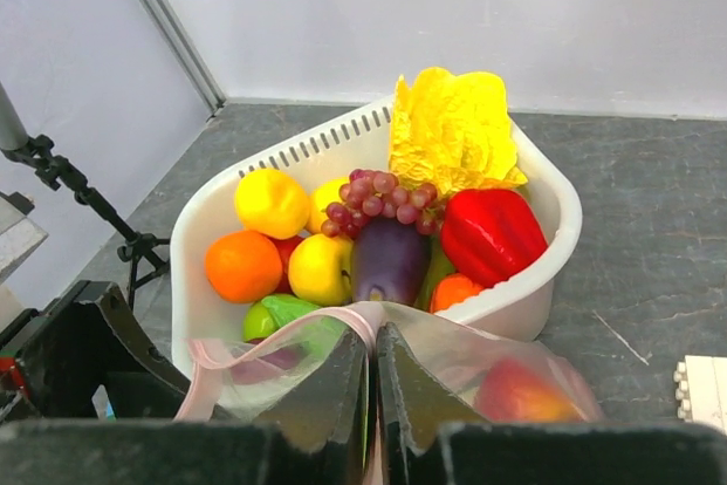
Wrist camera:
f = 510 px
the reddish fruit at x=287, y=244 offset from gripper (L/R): 9.0 cm left.
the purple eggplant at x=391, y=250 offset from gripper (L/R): 1.4 cm right.
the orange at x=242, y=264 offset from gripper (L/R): 12.6 cm left.
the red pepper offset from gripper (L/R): 9.1 cm right.
